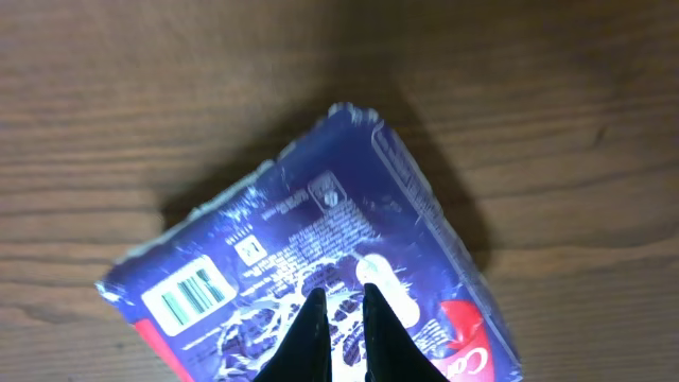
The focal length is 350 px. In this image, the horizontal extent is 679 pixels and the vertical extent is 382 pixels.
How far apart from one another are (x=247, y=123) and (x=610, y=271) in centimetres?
20.5

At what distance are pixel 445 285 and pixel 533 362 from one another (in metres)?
0.107

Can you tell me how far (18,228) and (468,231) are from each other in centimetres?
23.6

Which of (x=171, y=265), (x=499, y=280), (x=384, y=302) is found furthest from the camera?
(x=499, y=280)

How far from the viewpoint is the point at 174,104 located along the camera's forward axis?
0.549 ft

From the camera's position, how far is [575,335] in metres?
0.189

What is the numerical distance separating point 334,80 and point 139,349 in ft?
0.600

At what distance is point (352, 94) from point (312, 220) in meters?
0.071

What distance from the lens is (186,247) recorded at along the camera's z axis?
0.418ft

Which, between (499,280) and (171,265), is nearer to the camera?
(171,265)

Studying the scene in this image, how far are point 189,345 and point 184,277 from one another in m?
0.027

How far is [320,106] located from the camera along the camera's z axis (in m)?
0.167

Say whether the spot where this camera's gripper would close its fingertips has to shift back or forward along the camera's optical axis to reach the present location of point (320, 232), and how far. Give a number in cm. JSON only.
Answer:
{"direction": "forward", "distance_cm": 3.3}

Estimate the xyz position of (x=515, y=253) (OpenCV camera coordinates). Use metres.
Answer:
(0.094, 0.033, 0.180)

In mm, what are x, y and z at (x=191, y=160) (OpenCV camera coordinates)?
(-73, -14, 173)

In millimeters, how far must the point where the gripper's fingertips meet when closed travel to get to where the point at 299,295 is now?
38

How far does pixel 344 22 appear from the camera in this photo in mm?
160

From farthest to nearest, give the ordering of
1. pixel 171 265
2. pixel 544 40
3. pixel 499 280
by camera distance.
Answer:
pixel 499 280 > pixel 544 40 > pixel 171 265

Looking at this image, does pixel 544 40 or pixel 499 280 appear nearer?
pixel 544 40

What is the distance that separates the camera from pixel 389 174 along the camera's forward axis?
0.416 ft

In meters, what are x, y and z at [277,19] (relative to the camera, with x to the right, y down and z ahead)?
(-0.028, -0.079, 0.160)

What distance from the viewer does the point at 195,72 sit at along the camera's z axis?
6.48 inches

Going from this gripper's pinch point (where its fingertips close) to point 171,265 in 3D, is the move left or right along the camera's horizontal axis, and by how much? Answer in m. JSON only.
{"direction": "left", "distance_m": 0.061}

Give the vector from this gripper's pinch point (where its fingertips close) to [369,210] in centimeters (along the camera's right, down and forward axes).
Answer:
(1.3, -2.7, 3.3)

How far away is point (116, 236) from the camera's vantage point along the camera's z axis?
18.0 centimetres

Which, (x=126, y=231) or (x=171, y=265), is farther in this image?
(x=126, y=231)

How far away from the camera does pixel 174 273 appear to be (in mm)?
128
